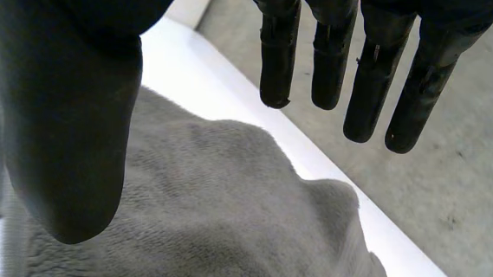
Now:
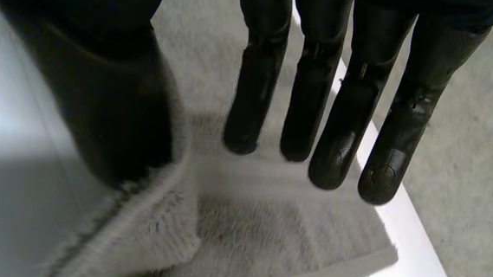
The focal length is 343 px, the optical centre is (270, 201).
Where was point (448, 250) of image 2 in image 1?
out of view
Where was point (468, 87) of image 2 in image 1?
[477, 182]
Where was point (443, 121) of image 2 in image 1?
[466, 215]
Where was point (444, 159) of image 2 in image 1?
[482, 248]
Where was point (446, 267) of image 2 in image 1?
out of view
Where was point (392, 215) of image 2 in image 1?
out of view
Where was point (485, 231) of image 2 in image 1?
out of view
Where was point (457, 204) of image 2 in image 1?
out of view
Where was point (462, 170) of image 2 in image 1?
out of view
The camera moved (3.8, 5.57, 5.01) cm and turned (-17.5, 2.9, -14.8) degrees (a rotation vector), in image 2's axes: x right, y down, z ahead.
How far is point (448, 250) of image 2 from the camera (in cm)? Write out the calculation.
Same point in image 1: out of view, so can't triangulate
Depth ~ 57.3 cm
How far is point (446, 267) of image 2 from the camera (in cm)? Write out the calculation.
Same point in image 1: out of view, so can't triangulate
Depth ~ 57.8 cm
